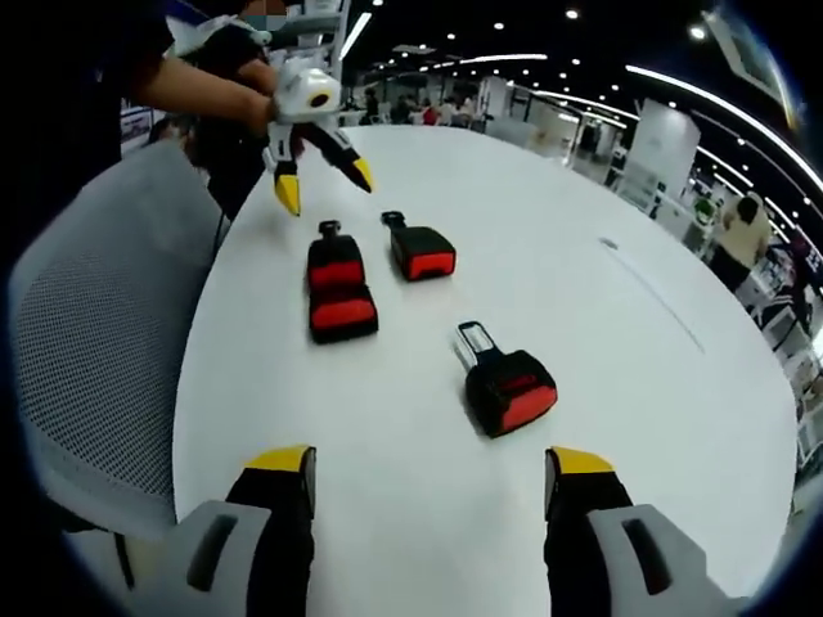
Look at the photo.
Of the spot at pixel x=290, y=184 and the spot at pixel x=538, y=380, the spot at pixel x=290, y=184 is higher.
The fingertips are 1.3 inches off the table.
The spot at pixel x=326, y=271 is 1.1 inches above the table.
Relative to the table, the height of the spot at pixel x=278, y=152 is 4.4 inches.
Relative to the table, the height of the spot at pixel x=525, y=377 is 1.1 inches.
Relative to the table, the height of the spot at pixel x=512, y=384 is 1.1 inches.
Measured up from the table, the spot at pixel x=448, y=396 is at 0.0 inches.
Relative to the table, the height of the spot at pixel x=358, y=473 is 0.0 inches.
